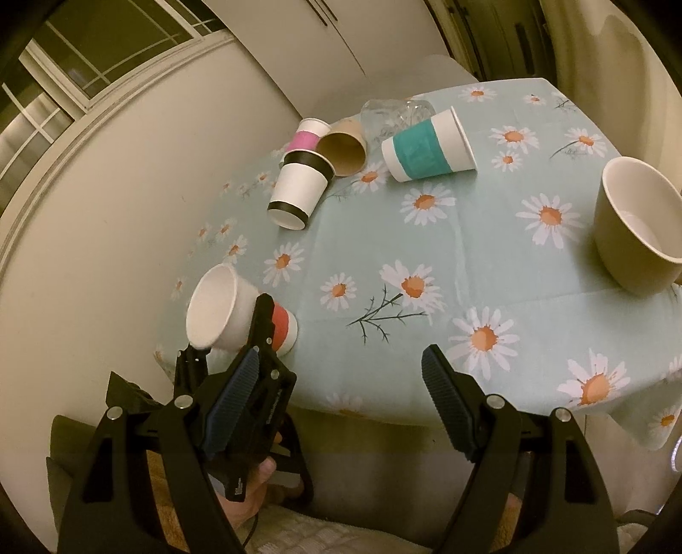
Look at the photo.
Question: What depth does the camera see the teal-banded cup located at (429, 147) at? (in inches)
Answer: 8.7 in

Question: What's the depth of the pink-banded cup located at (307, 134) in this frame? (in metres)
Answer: 0.360 m

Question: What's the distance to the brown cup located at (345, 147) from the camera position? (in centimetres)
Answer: 31.6 cm

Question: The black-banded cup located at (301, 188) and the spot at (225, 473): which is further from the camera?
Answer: the black-banded cup located at (301, 188)

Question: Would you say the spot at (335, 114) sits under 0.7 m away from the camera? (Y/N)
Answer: N

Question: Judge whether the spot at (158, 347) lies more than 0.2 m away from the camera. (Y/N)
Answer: Y

